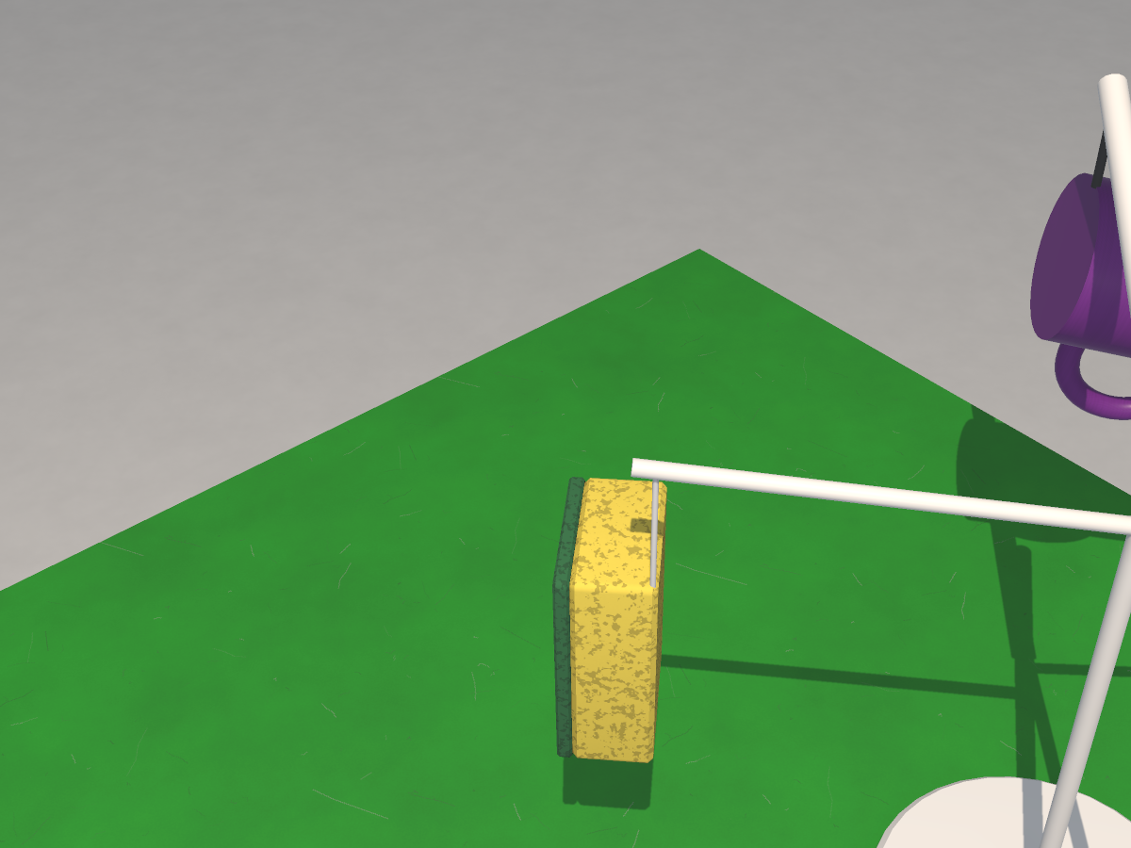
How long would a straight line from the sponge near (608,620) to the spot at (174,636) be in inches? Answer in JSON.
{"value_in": 12.5}
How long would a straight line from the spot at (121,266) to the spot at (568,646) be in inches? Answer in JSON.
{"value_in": 79.8}
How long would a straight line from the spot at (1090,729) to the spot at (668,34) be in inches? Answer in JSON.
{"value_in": 104.8}
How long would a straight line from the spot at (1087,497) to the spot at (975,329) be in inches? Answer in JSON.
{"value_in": 57.4}
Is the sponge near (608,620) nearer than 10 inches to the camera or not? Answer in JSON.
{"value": false}
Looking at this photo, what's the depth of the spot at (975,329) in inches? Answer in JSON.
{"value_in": 89.6}
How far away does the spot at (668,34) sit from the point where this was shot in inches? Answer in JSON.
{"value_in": 121.5}
